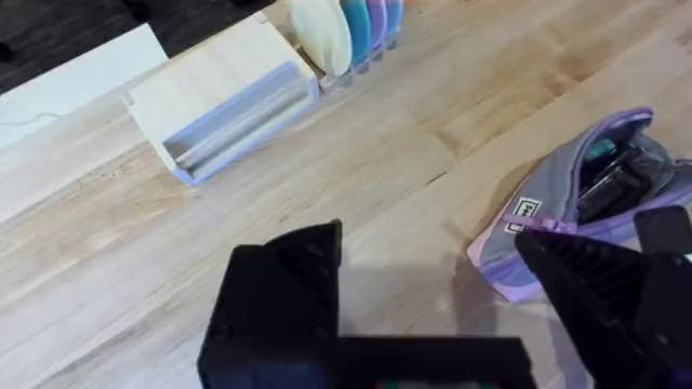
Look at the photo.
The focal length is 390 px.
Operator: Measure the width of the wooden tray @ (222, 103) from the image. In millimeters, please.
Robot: 128 mm
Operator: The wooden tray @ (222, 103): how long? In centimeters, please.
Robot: 18.5 cm
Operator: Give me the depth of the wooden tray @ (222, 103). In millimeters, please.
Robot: 422 mm
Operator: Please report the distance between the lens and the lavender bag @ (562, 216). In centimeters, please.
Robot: 33.6 cm
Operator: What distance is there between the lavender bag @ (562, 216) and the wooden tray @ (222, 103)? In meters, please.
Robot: 0.349 m
